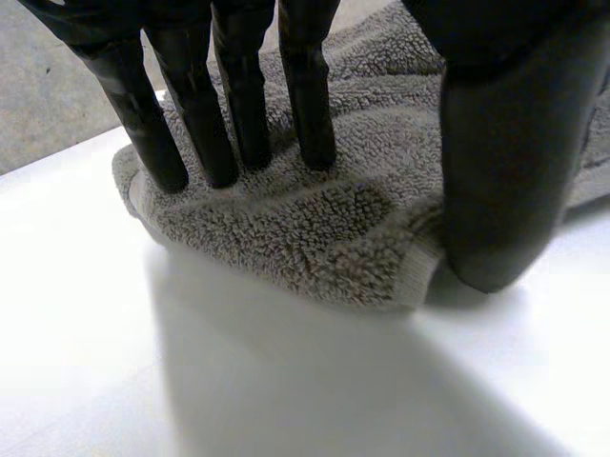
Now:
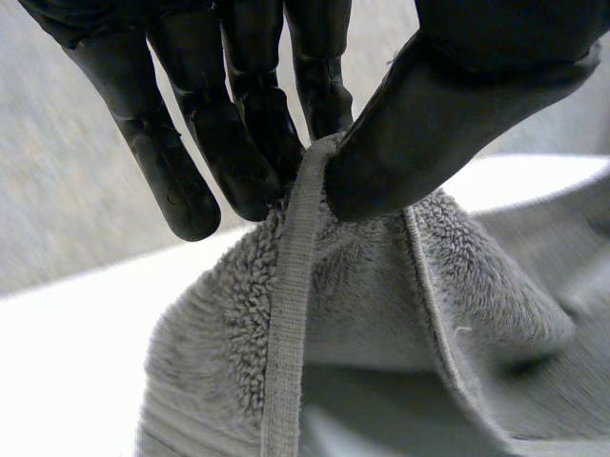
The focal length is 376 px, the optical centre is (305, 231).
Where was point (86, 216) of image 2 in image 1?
[31, 89]
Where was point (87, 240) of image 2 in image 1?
[41, 117]
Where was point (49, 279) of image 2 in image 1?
[13, 165]
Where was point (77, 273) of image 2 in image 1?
[42, 156]
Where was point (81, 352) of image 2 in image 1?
[48, 213]
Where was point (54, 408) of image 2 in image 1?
[25, 259]
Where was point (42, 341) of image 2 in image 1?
[9, 212]
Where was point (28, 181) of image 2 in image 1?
out of view
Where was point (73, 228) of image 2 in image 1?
[21, 105]
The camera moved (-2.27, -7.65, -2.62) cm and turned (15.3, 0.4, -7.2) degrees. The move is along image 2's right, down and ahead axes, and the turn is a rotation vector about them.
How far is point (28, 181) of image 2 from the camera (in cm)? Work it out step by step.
Match in image 1: out of view, so can't triangulate
Estimated depth: about 52.4 cm
